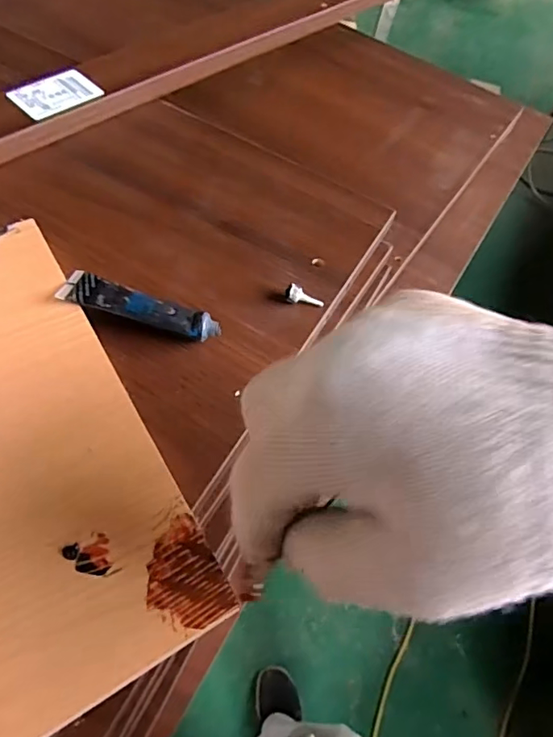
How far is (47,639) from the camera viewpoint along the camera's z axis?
0.21 meters

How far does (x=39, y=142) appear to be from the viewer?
1.244ft

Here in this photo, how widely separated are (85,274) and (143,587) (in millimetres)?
182

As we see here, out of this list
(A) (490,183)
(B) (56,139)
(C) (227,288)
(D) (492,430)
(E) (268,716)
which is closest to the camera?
(D) (492,430)

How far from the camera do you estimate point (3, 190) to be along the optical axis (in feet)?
1.17

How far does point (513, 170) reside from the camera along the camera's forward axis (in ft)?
2.47

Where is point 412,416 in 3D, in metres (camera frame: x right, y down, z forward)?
(0.035, 0.012, 0.133)

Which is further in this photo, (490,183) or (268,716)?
(268,716)

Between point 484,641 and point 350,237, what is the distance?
126.1 centimetres

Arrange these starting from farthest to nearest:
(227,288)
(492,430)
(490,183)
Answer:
(490,183) > (227,288) > (492,430)

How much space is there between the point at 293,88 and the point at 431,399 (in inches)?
29.06

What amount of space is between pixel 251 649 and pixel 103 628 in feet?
3.78

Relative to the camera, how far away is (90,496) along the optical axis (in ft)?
0.79

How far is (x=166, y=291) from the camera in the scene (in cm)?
33.1

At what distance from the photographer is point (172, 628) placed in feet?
0.71

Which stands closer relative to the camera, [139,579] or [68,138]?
[139,579]

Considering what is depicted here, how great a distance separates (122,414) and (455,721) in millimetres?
1331

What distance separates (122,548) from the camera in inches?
9.09

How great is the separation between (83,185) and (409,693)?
1307 millimetres

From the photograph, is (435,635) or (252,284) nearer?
(252,284)

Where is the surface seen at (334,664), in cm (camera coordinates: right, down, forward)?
(14.0, 71.6, 124.6)

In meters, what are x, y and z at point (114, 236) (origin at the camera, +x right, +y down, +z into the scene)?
(-0.110, -0.089, 0.349)

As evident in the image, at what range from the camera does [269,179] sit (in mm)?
395
